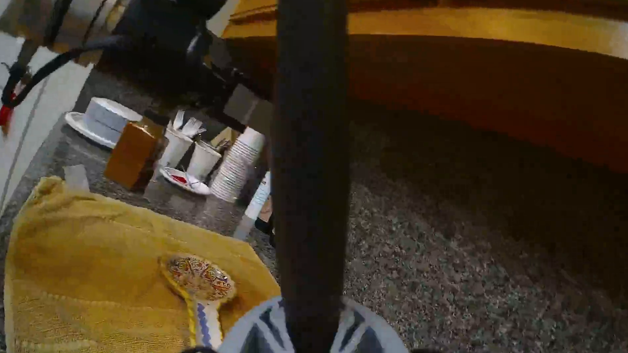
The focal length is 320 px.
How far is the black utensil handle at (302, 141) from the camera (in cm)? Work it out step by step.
Actual size: about 1.8 cm
Edges: (271, 142), (349, 141)
Size in the image = sqrt((349 - 271)^2 + (142 - 141)^2) = 78 px
Distance = focal length * actual size / size in the image = 320 * 1.8 / 78 = 7.4 cm
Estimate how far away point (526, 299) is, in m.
0.467
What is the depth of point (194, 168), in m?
1.004
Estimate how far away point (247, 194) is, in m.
1.031
